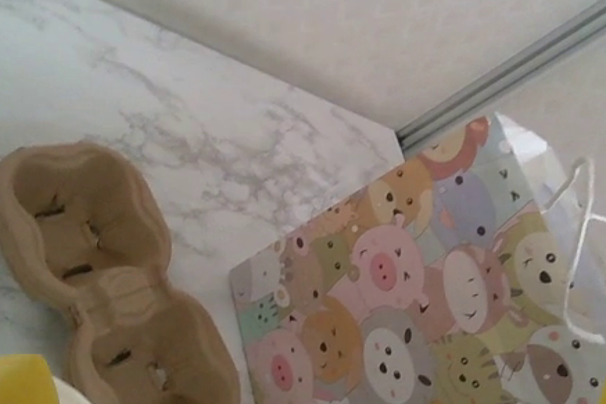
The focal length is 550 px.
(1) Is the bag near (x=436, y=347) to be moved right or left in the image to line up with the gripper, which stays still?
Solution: Left.
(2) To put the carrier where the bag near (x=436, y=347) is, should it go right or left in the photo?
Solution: Right.
